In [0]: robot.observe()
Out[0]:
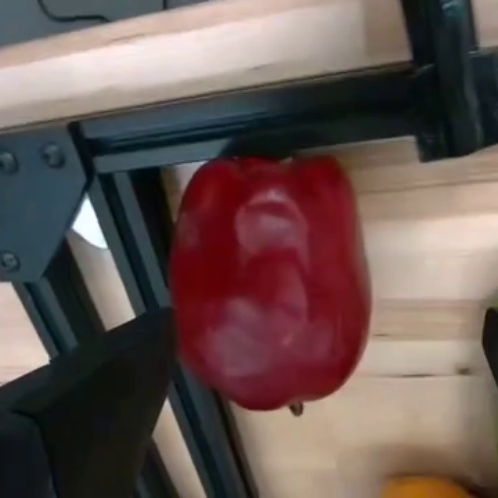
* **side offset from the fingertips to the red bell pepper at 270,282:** Left 17 mm
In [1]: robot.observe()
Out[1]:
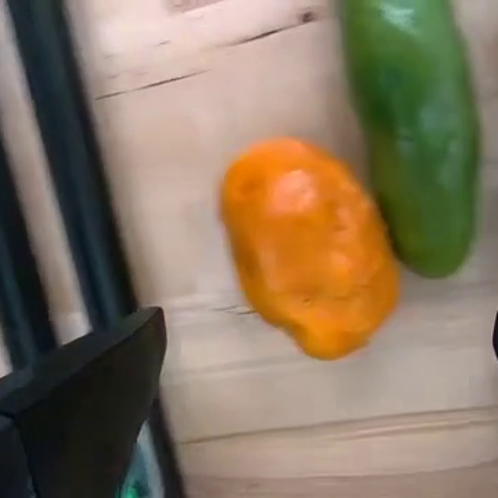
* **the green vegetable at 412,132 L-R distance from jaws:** Right 32 mm
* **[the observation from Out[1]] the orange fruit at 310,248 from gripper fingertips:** 55 mm
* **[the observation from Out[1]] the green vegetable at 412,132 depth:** 161 mm
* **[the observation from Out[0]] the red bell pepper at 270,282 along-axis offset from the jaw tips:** 16 mm
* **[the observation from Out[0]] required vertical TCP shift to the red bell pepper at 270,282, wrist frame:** Up 6 mm
